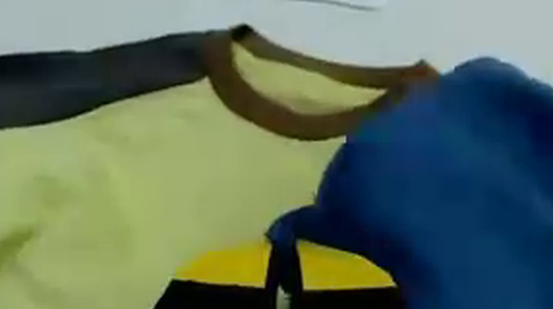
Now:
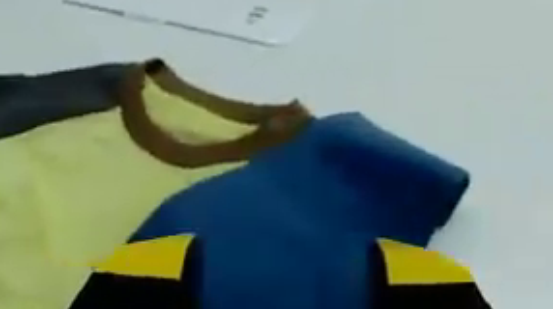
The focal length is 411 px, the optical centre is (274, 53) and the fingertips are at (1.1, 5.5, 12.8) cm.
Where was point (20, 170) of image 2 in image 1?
[86, 155]
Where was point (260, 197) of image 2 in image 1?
[432, 150]
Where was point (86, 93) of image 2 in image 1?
[159, 66]
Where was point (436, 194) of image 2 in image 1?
out of view
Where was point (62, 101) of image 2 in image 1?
[131, 76]
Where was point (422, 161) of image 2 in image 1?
out of view
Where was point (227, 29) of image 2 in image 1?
out of view
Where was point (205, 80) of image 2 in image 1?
[304, 45]
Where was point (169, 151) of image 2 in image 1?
[281, 122]
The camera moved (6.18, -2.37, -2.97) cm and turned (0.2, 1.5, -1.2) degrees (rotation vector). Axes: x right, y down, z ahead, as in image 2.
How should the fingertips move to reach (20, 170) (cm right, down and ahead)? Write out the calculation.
Same point in image 1: (86, 155)
Lens distortion: too large to triangulate
Estimated depth ≈ 23.4 cm
Right of the camera ≈ -17.4 cm
Down from the camera ≈ 8.0 cm
Offset = (right, down, depth) - fingertips = (-17.4, 8.0, 23.4) - (1.1, 5.5, 12.8) = (-18.5, 2.5, 10.6) cm
Between the fingers? no
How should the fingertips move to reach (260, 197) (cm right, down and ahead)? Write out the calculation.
Same point in image 1: (432, 150)
Lens distortion: noticeable, but triangulation still works here
Corrected for the turn = (432, 150) rotated by (-0.2, -1.5, 1.2) degrees = (418, 154)
Parallax in x = 418 - 260 = 158 px
Pixels from centre = 418 - 274 = 144 px
Depth = (focal length × move right - pixels from centre × move ahead) / parallax = (411 × 6.18 - 144 × (-2.97)) / 158 = (2539.98 - (-427.68)) / 158 = 2967.66 / 158 = 18.8 cm
Right of the camera ≈ -0.7 cm
Down from the camera ≈ 6.9 cm
Offset = (right, down, depth) - fingertips = (-0.7, 6.9, 18.8) - (1.1, 5.5, 12.8) = (-1.8, 1.4, 6.0) cm
Between the fingers? no
